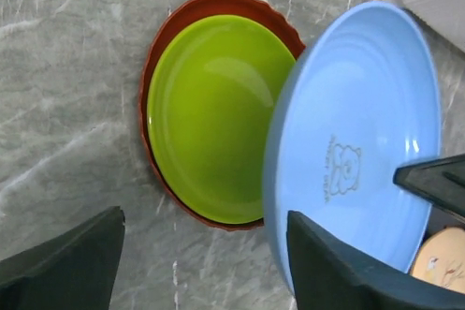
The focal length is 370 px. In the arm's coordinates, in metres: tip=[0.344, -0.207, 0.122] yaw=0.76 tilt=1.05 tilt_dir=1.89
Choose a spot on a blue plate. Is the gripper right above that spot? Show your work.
Blue plate: pixel (356, 115)
Going straight down, the gripper lands at: (112, 203)
Error right in the image ~ 0.137 m
Error up in the image ~ 0.060 m
Image right, in the arm's axes = (cos(yaw), sin(yaw)) = (cos(0.76), sin(0.76)) = (0.725, 0.689)
Image up, in the arm's axes = (-sin(yaw), cos(yaw)) = (-0.689, 0.725)
Move = error right * image right + error up * image up = 0.137 * (0.725, 0.689) + 0.060 * (-0.689, 0.725) = (0.058, 0.138) m
New position = tip + move = (0.344, -0.207) + (0.058, 0.138) = (0.402, -0.069) m
Length of the move = sqrt(0.058**2 + 0.138**2) = 0.150 m
Lined up (within 0.02 m)? 0.150 >= 0.02, so no
